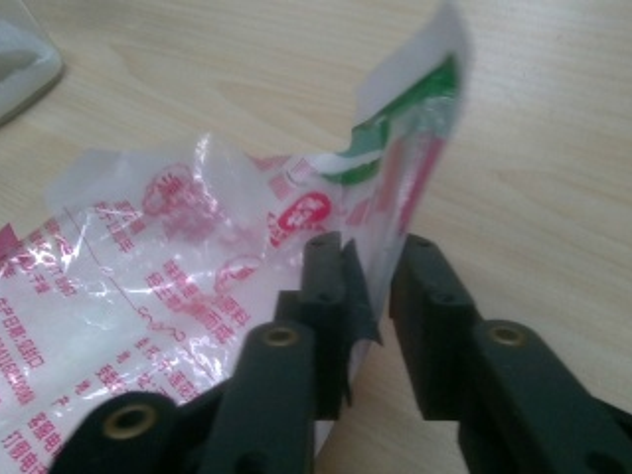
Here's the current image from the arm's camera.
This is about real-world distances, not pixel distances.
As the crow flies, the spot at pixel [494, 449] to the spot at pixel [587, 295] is 104 mm.
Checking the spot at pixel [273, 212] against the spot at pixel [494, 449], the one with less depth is the spot at pixel [494, 449].
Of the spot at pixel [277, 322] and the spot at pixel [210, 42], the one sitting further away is the spot at pixel [210, 42].
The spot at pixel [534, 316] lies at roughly 139 mm from the camera.
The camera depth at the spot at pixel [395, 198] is 96 mm.
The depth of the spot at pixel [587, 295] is 140 mm.
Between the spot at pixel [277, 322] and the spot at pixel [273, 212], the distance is 69 mm.
